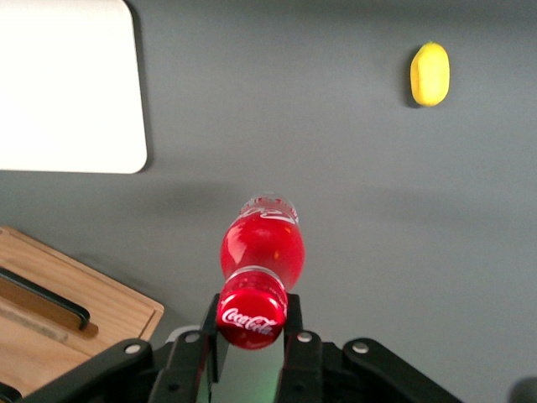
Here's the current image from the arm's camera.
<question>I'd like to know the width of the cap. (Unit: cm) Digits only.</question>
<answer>3</answer>
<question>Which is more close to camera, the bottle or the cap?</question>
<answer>cap</answer>
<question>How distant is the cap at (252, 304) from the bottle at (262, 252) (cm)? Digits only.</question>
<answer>5</answer>
